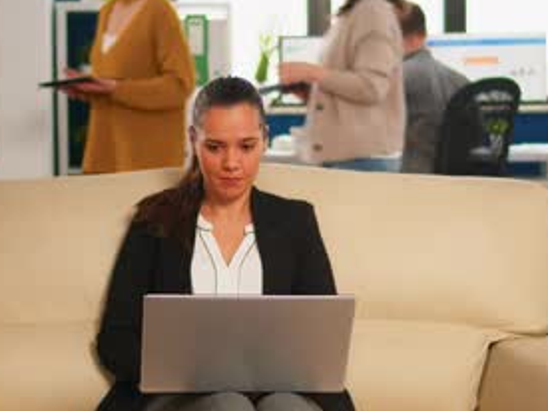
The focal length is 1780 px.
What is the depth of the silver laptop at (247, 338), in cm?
315.2
